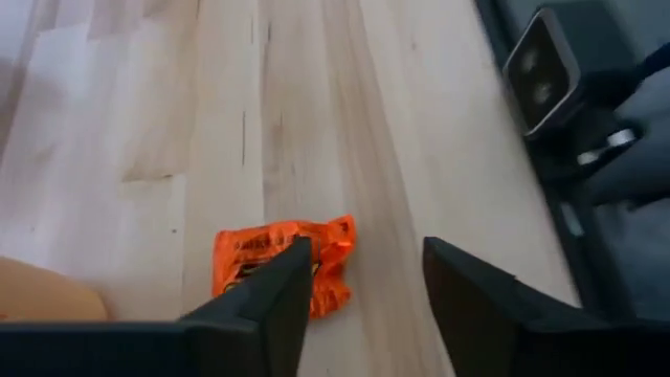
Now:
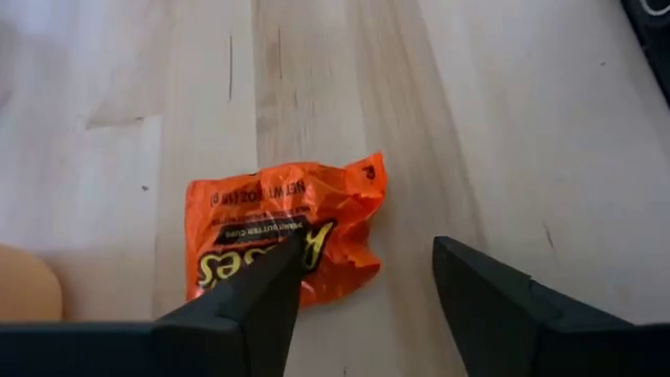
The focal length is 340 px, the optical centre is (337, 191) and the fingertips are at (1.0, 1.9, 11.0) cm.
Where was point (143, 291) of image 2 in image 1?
[174, 310]
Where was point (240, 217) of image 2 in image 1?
[254, 258]
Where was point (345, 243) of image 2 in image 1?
[327, 277]
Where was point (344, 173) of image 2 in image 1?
[327, 227]
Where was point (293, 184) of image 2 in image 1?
[292, 236]
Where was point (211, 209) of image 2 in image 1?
[234, 253]
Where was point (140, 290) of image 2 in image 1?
[171, 310]
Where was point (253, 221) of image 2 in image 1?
[264, 261]
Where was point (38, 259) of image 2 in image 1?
[81, 284]
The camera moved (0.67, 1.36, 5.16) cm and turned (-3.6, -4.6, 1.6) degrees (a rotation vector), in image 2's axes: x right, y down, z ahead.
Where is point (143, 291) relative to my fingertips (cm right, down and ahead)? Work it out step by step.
Match in image 1: (174, 310)
Lens distortion: small
Corrected for the turn = (174, 310) rotated by (3.6, 4.6, -1.6) degrees = (212, 287)
Shift in x = 212 − 143 = 69 px
Pixels from centre = 212 − 337 = -125 px
Depth = (focal length × move right − pixels from centre × move ahead) ÷ shift = (340 × 0.67 − (-125) × 5.16) ÷ 69 = (227.8 − (-645)) ÷ 69 = 872.8 ÷ 69 = 12.6 cm
Right of the camera = (x − centre x) × depth ÷ focal length = (143 − 337) × 12.6 ÷ 340 = -7.2 cm
Down from the camera = (y − centre y) × depth ÷ focal length = (291 − 191) × 12.6 ÷ 340 = 3.7 cm
Offset = (right, down, depth) − fingertips = (-7.2, 3.7, 12.6) − (1.0, 1.9, 11.0) = (-8.2, 1.8, 1.6) cm
If I closed now, would that point be between the fingertips? no
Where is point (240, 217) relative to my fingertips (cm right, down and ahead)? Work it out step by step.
Match in image 1: (254, 258)
Lens distortion: small
Corrected for the turn = (254, 258) rotated by (3.6, 4.6, -1.6) degrees = (285, 237)
Shift in x = 285 − 240 = 45 px
Pixels from centre = 285 − 337 = -52 px
Depth = (focal length × move right − pixels from centre × move ahead) ÷ shift = (340 × 0.67 − (-52) × 5.16) ÷ 45 = (227.8 − (-268.32)) ÷ 45 = 496.12 ÷ 45 = 11.0 cm
Right of the camera = (x − centre x) × depth ÷ focal length = (240 − 337) × 11.0 ÷ 340 = -3.1 cm
Down from the camera = (y − centre y) × depth ÷ focal length = (217 − 191) × 11.0 ÷ 340 = 0.8 cm
Offset = (right, down, depth) − fingertips = (-3.1, 0.8, 11.0) − (1.0, 1.9, 11.0) = (-4.1, -1.1, 0.0) cm
If I closed now, would that point be between the fingertips? maybe
